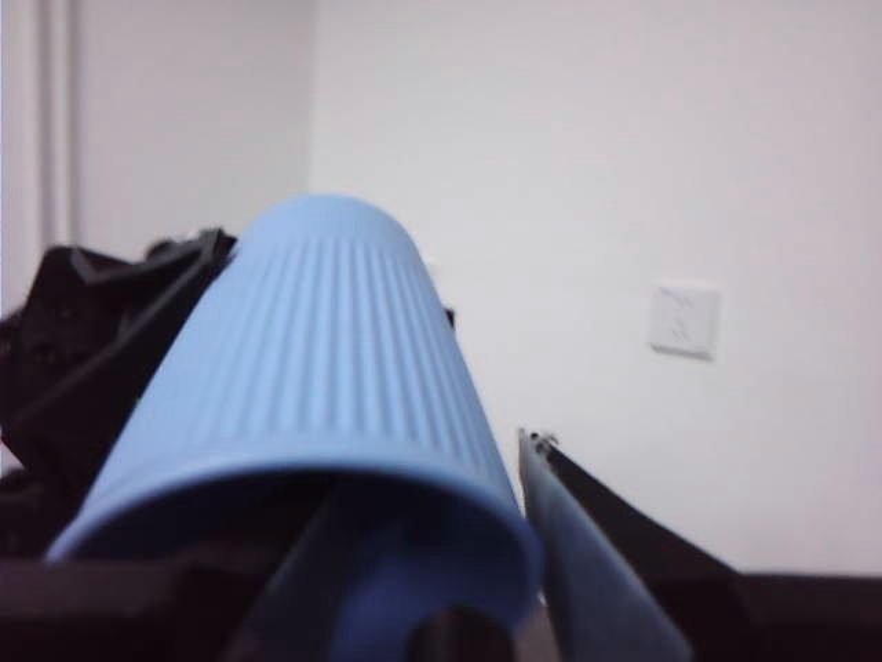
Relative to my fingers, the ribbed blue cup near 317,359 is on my left.
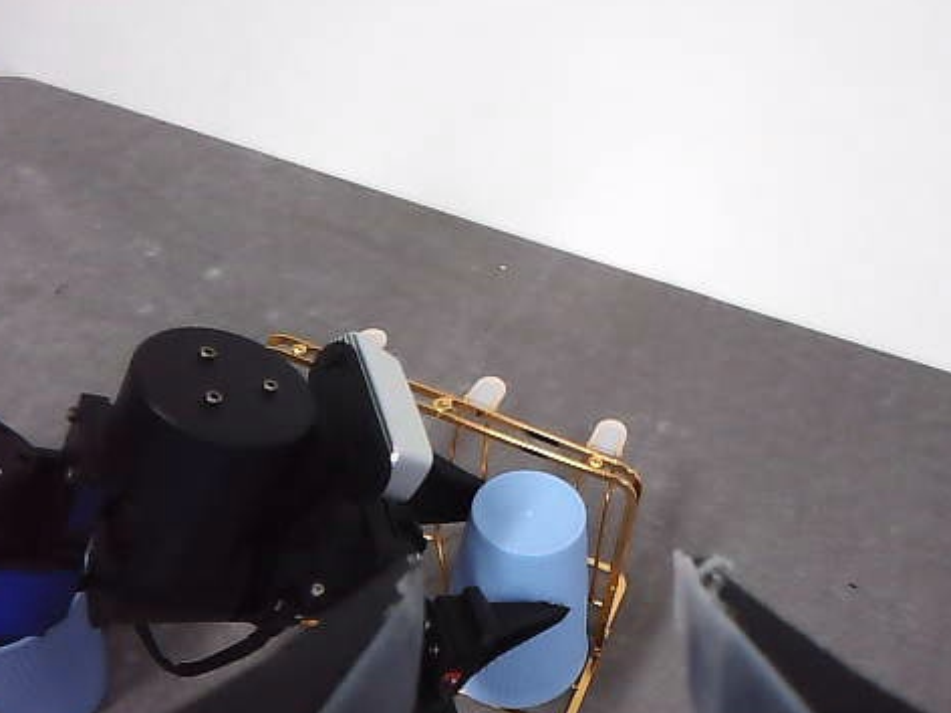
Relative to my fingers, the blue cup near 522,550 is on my left.
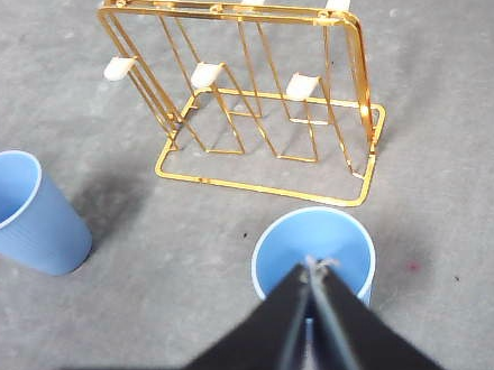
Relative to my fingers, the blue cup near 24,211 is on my left.
